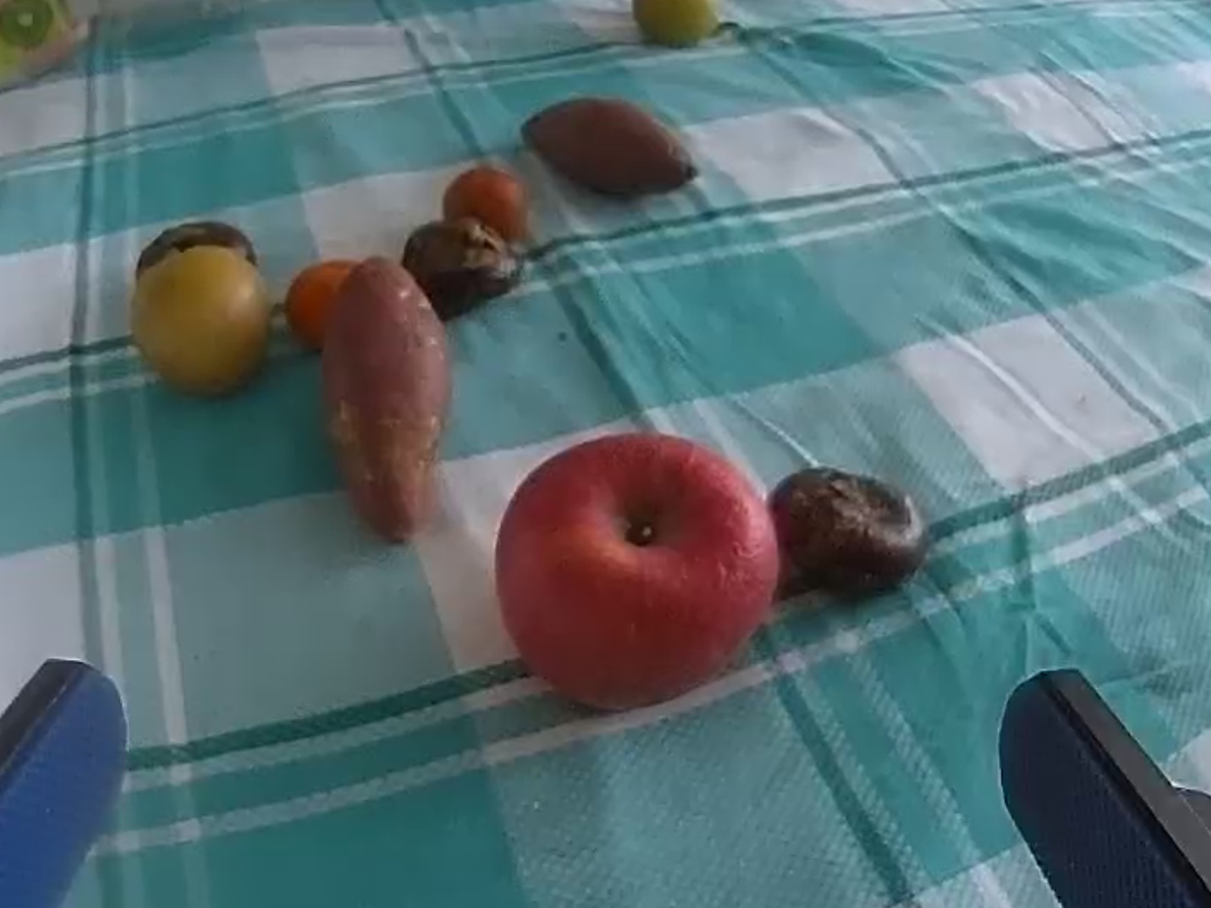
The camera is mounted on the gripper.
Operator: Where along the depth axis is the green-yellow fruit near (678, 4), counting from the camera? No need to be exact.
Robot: 0.54 metres
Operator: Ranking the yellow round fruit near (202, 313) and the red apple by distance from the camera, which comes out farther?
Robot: the yellow round fruit
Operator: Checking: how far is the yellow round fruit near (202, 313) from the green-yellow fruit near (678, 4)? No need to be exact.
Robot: 0.33 metres
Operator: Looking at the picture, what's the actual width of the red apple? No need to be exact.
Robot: 0.07 metres
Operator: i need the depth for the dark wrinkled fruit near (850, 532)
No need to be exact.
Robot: 0.27 metres
